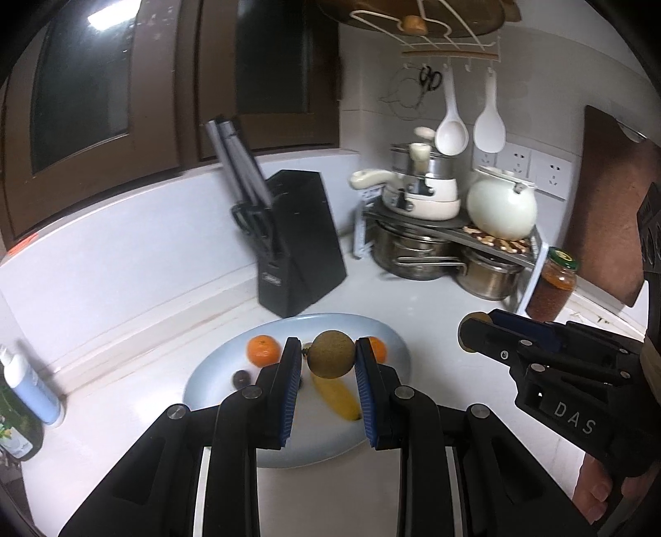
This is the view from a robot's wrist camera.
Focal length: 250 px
If this photo were mirrored top-to-bottom, would the brownish round fruit at pixel (331,351) appear on the left or right of the white kettle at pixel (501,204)?
Options: right | left
left
Which way should the wrist shift in the image, right or left, to go from hovering above the brownish round fruit at pixel (331,351) to hovering above the white kettle?
Options: right | left
right
If the camera moved only as far as the brownish round fruit at pixel (331,351) is away, would it still fall short of the white kettle?
Options: yes | no
yes
Stretching a string straight from the camera to each, which of the brownish round fruit at pixel (331,351) or the white kettle needs less string?
Options: the brownish round fruit | the white kettle
the brownish round fruit
A scan reads the image's pixels row by row starting from the bottom. Which does it reach first, the brownish round fruit at pixel (331,351) or the white kettle?
Options: the white kettle | the brownish round fruit
the brownish round fruit
